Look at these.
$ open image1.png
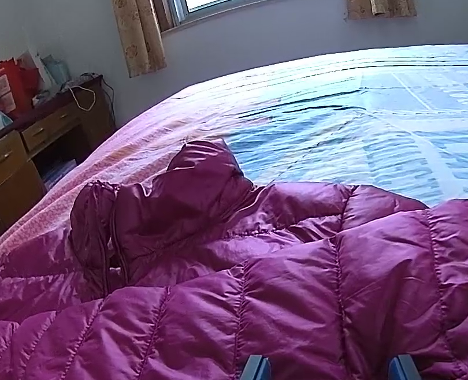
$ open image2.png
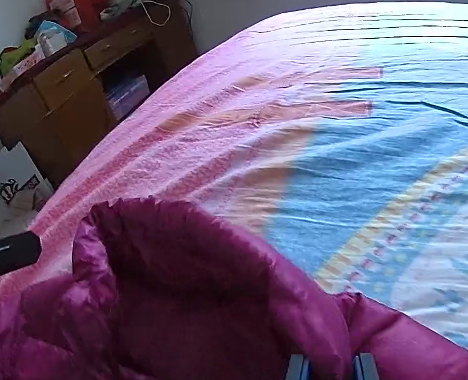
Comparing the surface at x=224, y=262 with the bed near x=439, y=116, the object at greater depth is the bed near x=439, y=116.
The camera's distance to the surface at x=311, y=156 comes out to 30.7 cm.
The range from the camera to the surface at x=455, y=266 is 18.3 cm.
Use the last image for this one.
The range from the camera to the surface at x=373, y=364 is 8.7 cm.
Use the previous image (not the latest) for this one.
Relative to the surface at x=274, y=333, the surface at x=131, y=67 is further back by 184.4 cm.
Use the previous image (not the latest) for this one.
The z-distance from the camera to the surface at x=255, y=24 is 181.7 cm.
